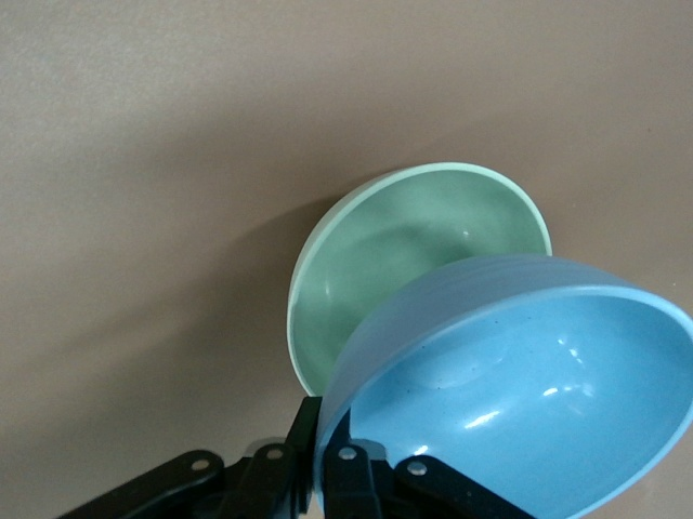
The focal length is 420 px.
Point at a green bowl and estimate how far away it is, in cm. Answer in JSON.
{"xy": [400, 243], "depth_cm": 23.3}
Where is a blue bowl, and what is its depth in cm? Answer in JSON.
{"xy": [520, 389], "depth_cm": 17.5}
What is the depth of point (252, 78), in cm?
18.8
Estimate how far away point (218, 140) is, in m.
0.192
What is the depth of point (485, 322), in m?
0.168
